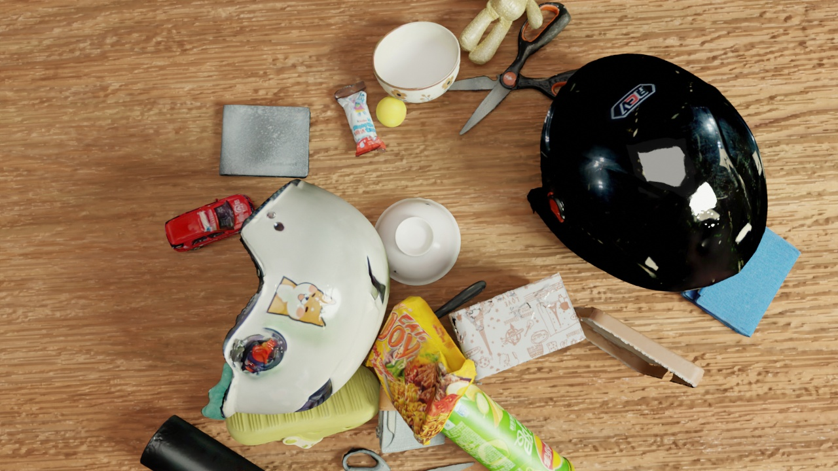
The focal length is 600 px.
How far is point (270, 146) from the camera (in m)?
0.803
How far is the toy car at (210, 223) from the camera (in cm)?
79.0
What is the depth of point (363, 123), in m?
0.793
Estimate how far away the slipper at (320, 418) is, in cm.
75.2
